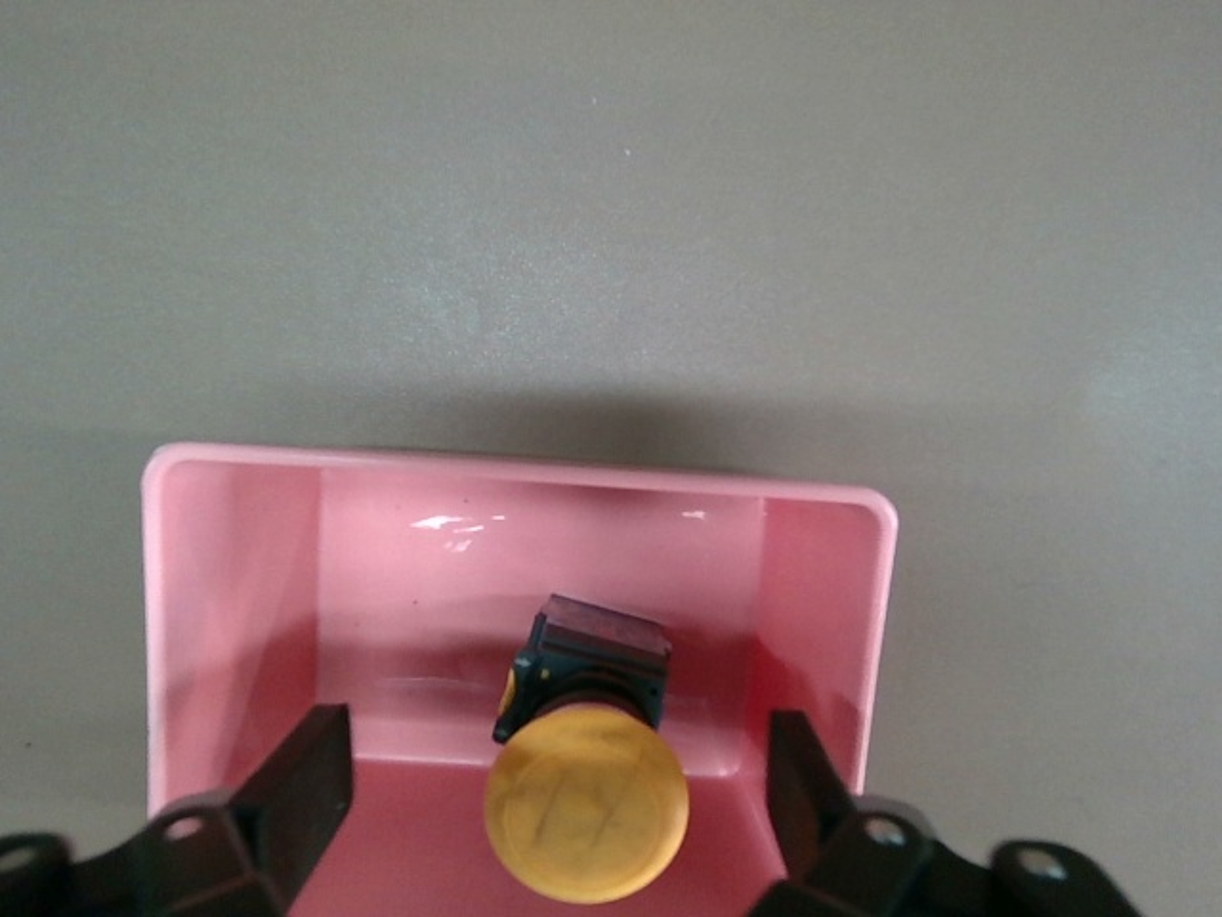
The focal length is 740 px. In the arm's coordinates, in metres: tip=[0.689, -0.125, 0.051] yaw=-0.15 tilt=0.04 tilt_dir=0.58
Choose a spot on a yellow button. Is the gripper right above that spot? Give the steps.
Yellow button: pixel (583, 803)
Where the gripper would land: (567, 730)
Gap right in the image ~ 0.004 m
Gap up in the image ~ -0.001 m
Image right, in the arm's axes = (cos(yaw), sin(yaw)) = (cos(-0.15), sin(-0.15)) = (0.989, -0.149)
Image up, in the arm's axes = (-sin(yaw), cos(yaw)) = (0.149, 0.989)
Move = gap right * image right + gap up * image up = 0.004 * (0.989, -0.149) + (-0.001) * (0.149, 0.989) = (0.004, -0.002) m
New position = tip + move = (0.689, -0.125) + (0.004, -0.002) = (0.693, -0.127) m
Distance to move = sqrt(0.004**2 + (-0.002)**2) = 0.004 m
Lined up (within 0.02 m)? 0.004 < 0.02, so yes
